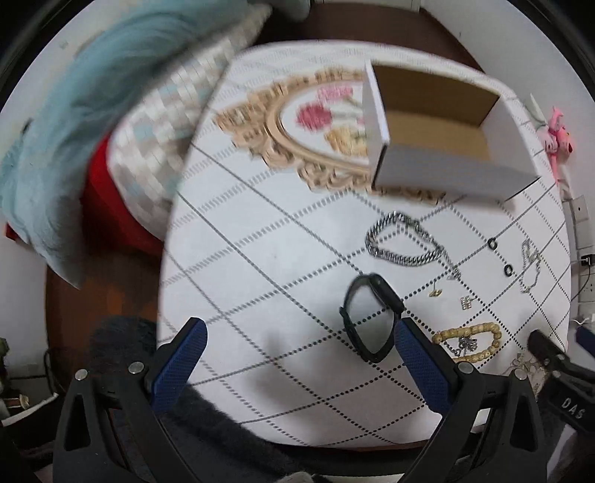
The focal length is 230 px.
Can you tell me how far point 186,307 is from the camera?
198 mm

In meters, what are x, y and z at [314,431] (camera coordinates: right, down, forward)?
(0.014, 0.165, 0.161)

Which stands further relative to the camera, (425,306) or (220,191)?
(220,191)

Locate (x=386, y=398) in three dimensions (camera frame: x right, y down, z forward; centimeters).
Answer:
(7.6, 12.9, 16.0)

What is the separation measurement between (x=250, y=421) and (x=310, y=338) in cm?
10.7

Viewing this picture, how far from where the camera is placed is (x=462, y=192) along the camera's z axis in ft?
0.517

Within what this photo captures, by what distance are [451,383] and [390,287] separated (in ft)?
0.389

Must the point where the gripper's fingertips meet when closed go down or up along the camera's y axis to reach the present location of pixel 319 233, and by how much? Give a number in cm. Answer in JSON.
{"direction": "up", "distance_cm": 5.0}

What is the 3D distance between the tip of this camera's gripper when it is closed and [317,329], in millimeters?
59

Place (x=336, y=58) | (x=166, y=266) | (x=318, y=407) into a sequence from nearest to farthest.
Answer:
(x=318, y=407) → (x=166, y=266) → (x=336, y=58)

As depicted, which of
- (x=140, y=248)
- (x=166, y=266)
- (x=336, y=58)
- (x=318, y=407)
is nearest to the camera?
(x=318, y=407)

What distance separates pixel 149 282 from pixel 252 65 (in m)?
0.769

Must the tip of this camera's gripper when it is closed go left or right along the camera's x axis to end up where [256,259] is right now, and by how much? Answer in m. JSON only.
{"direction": "left", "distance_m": 0.037}

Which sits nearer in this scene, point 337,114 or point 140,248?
point 337,114

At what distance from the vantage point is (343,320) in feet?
0.575

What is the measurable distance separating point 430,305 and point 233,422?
8.49 inches

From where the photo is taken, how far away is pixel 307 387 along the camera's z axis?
171 millimetres

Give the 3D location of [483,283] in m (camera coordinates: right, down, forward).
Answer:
(0.177, 0.030, 0.165)

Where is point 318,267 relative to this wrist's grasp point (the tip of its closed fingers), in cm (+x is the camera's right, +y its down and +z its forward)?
(1.6, -2.2, 5.9)

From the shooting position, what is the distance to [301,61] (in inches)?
9.59

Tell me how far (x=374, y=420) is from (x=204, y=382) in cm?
16.4

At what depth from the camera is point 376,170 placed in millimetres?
161

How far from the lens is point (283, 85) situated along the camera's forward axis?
23.5cm

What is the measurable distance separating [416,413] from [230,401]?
0.579 feet

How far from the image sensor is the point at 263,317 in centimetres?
18.7

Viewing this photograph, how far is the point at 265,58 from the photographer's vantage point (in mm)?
255

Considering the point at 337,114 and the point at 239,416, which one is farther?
the point at 337,114
